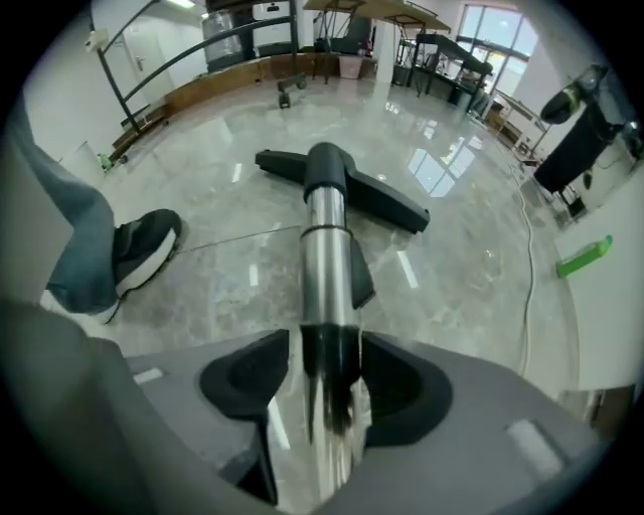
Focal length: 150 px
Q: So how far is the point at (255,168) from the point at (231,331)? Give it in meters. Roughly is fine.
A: around 0.26 m
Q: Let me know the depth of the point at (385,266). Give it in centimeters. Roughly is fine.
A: around 16 cm
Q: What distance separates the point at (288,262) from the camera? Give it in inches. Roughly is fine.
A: around 6 in
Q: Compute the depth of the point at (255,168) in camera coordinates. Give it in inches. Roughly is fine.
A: around 9 in
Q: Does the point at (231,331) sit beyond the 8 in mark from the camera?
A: no
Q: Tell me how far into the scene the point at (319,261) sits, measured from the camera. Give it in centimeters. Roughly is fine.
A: around 10 cm
